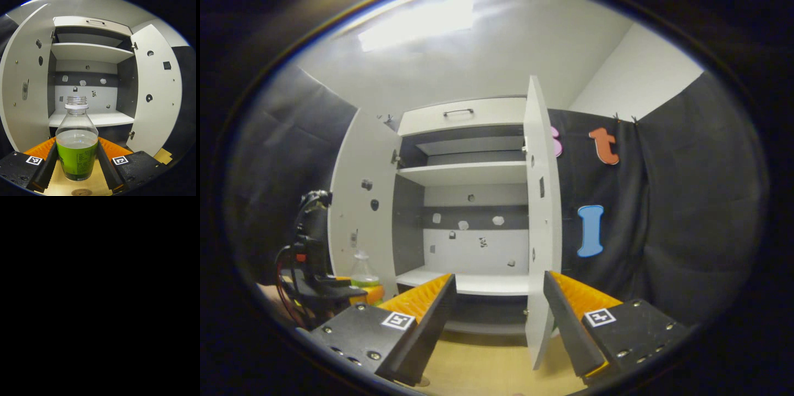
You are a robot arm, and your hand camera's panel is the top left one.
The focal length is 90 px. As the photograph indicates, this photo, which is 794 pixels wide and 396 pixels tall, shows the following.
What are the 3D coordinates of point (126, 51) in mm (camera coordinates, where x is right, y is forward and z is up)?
(180, 417, 290)

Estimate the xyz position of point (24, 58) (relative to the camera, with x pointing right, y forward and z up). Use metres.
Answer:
(-0.150, 0.119, 0.103)

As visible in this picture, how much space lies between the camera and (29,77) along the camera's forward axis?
0.159 meters

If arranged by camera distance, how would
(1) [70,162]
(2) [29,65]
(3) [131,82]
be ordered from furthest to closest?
(3) [131,82] > (2) [29,65] > (1) [70,162]

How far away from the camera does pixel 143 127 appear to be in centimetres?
36.7

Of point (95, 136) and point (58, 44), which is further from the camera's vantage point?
point (58, 44)

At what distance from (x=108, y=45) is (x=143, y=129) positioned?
719mm

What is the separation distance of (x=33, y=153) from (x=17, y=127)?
0.090 meters

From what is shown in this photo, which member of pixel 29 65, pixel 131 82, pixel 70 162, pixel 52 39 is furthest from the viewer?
pixel 131 82

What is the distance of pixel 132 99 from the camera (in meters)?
0.502

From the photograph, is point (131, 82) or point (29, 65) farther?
point (131, 82)

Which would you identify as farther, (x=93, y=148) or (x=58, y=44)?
(x=58, y=44)

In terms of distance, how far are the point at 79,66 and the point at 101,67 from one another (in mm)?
172

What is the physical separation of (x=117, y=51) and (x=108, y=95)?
37.6cm

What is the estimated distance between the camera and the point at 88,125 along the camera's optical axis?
11.3 cm

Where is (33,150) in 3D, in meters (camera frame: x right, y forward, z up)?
(-0.076, 0.067, -0.077)

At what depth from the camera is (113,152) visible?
0.091 metres

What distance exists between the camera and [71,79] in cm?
58.2

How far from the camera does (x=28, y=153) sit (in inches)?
2.25

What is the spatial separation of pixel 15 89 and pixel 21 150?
0.482 feet

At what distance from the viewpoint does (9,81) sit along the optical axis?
3.33 inches

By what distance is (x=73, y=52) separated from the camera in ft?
1.430

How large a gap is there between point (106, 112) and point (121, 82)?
273mm
